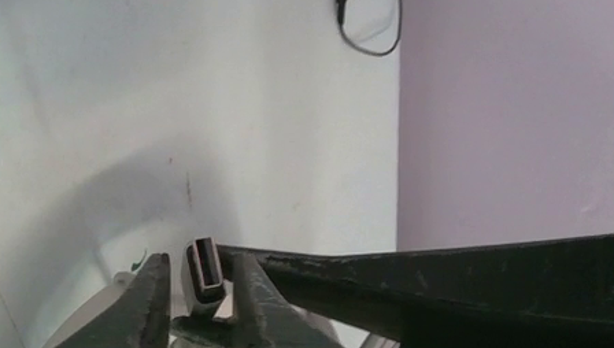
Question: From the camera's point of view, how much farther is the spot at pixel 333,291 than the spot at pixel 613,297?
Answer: 2.6 centimeters.

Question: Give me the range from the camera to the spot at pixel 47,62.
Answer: 20.6 centimeters.

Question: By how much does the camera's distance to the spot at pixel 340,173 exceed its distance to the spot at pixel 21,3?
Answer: 28.1 centimeters.

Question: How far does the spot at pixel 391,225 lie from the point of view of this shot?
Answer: 61.3 centimeters.

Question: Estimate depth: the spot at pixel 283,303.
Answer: 10.8 centimeters.

